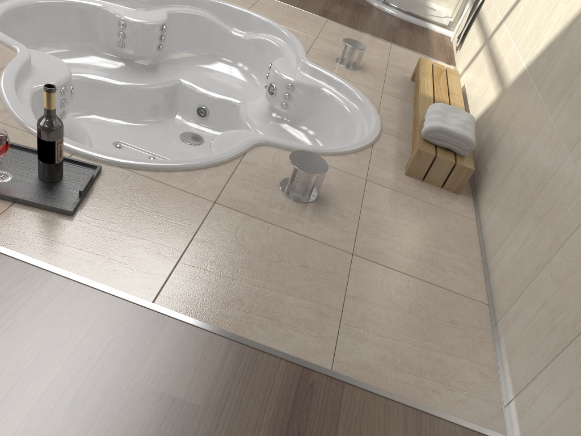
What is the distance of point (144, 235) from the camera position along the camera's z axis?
1.49m

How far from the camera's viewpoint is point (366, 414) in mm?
1242

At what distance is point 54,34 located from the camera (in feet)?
9.31

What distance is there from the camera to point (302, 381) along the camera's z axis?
1263mm

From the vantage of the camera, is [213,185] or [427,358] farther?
[213,185]

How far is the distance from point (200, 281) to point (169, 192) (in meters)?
0.40

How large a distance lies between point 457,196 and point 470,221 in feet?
0.54

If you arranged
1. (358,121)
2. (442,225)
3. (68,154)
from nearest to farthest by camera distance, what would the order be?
(68,154) < (442,225) < (358,121)

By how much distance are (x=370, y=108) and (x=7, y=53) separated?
1.68m

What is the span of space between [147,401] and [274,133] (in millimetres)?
2106

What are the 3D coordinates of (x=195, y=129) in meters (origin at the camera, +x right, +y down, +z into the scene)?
(-0.61, -0.57, 3.25)

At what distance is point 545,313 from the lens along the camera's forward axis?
138 centimetres

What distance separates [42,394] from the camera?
1056 mm

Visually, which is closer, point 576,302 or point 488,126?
point 576,302

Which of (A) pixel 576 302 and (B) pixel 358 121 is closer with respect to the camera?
(A) pixel 576 302

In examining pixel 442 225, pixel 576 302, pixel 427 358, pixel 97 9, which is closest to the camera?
pixel 576 302

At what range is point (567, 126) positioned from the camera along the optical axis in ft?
5.45

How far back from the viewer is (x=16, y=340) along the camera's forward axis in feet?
3.70

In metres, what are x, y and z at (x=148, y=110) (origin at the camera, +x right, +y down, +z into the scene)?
(-0.87, -0.66, 3.10)

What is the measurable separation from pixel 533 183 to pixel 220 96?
6.65 ft

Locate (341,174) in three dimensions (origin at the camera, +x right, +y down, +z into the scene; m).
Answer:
(0.21, -0.18, 2.08)

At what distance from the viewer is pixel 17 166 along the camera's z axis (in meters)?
1.55

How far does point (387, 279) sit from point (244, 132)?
96 cm
